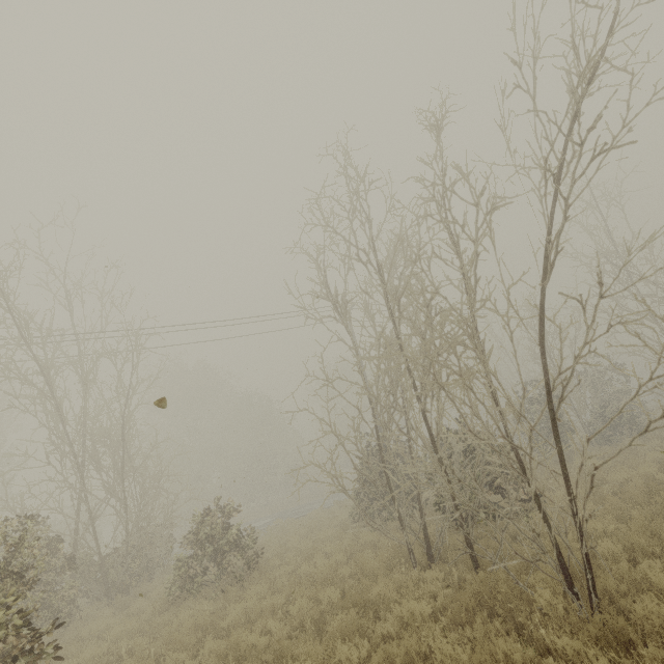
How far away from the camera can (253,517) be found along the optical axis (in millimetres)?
30484

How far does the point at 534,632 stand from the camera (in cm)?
465

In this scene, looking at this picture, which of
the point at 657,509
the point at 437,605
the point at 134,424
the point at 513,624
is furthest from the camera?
the point at 134,424

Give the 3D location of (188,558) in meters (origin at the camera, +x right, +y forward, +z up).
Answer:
(-4.60, 10.62, -7.25)

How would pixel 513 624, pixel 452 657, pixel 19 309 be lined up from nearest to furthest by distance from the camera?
pixel 452 657
pixel 513 624
pixel 19 309

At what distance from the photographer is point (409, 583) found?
672cm

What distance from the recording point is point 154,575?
14430 millimetres

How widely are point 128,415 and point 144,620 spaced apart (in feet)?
26.3

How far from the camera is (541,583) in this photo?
5.51 metres

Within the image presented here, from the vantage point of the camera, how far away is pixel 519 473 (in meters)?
5.50

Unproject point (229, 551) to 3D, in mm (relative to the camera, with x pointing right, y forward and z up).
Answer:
(-3557, 11555, -7637)

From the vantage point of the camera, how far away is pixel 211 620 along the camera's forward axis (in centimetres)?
847

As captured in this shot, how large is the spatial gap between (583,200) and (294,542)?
2166 centimetres

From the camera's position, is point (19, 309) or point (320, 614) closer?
point (320, 614)

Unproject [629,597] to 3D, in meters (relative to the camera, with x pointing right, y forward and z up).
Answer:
(4.45, 4.96, -3.96)

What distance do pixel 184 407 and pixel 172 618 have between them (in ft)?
102

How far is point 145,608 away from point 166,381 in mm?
28549

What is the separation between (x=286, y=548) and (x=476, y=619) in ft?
34.1

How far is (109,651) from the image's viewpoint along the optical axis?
8398 millimetres

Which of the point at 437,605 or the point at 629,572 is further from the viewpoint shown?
the point at 437,605

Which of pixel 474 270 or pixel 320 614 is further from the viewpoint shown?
pixel 320 614

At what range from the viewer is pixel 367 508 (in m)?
14.4

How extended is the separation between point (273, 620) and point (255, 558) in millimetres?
4468
